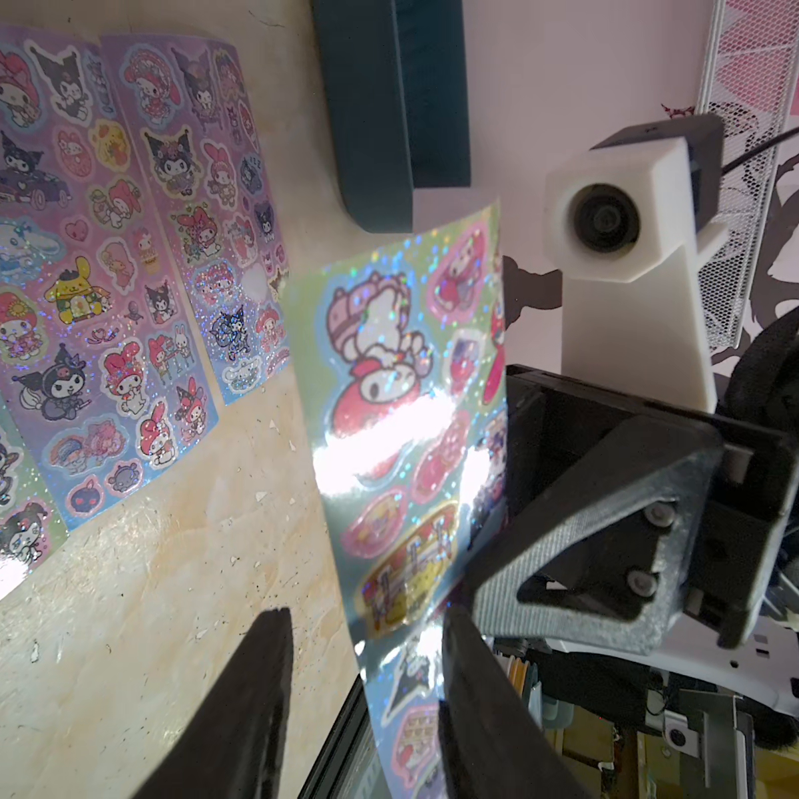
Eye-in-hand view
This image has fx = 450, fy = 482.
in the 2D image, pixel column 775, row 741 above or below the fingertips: Below.
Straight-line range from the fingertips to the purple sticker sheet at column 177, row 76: 23 centimeters.
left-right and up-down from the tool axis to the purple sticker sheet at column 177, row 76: Left 8 centimeters / up 11 centimeters.
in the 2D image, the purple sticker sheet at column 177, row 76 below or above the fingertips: Above.
